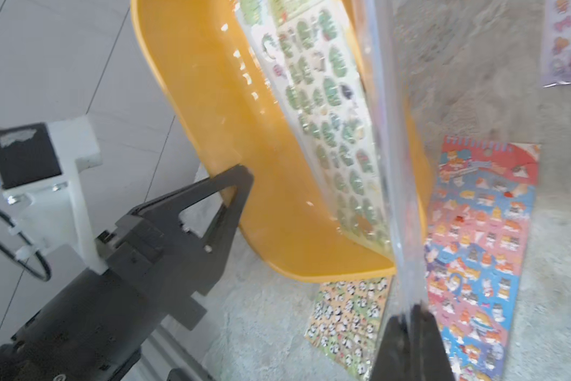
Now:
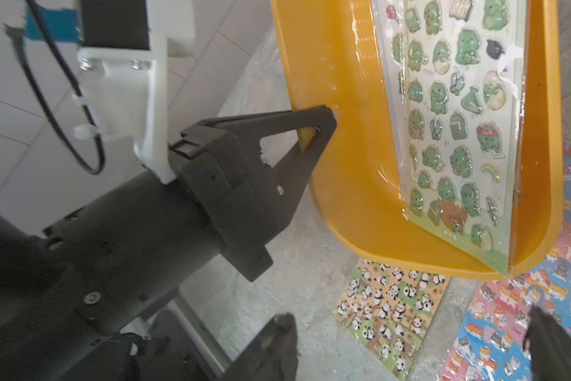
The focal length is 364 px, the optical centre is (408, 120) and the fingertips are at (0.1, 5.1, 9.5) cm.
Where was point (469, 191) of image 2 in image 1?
[366, 205]
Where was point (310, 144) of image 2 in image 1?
[233, 200]
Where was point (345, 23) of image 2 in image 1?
[243, 89]
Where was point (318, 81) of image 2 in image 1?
[226, 147]
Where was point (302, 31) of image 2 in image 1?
[202, 110]
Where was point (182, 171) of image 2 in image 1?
[108, 262]
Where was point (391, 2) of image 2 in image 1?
[276, 62]
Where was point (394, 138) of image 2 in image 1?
[312, 172]
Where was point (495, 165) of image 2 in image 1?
[374, 182]
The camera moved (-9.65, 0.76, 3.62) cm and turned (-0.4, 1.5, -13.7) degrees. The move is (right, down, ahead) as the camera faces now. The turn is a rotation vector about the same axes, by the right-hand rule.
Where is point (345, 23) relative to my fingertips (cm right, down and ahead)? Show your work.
Same point in image 1: (243, 89)
Lens distortion: small
Corrected for the turn = (243, 89) rotated by (0.4, -1.5, 13.7) degrees = (244, 46)
Shift in x = 244 − 345 = -101 px
Pixels from centre = 244 − 408 = -164 px
Depth = (focal length × move right − pixels from centre × move ahead) ÷ shift = (364 × (-9.65) − (-164) × 3.62) ÷ (-101) = (-3512.6 − (-593.68)) ÷ (-101) = -2918.92 ÷ (-101) = 28.9 cm
Right of the camera ≈ -5.0 cm
Down from the camera ≈ -7.2 cm
From the fingertips = (right, down, depth) − fingertips = (-5.0, -7.2, 28.9) − (0.1, 5.1, 9.5) = (-5.1, -12.3, 19.4) cm
If I closed now, would that point be between the fingertips? no
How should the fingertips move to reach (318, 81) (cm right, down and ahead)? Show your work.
Same point in image 1: (226, 147)
Lens distortion: small
Corrected for the turn = (226, 147) rotated by (0.4, -1.5, 13.7) degrees = (213, 99)
Shift in x = 213 − 318 = -105 px
Pixels from centre = 213 − 408 = -195 px
Depth = (focal length × move right − pixels from centre × move ahead) ÷ shift = (364 × (-9.65) − (-195) × 3.62) ÷ (-105) = (-3512.6 − (-705.9)) ÷ (-105) = -2806.7 ÷ (-105) = 26.7 cm
Right of the camera ≈ -6.6 cm
Down from the camera ≈ -2.7 cm
From the fingertips = (right, down, depth) − fingertips = (-6.6, -2.7, 26.7) − (0.1, 5.1, 9.5) = (-6.7, -7.8, 17.2) cm
If I closed now, would that point be between the fingertips? no
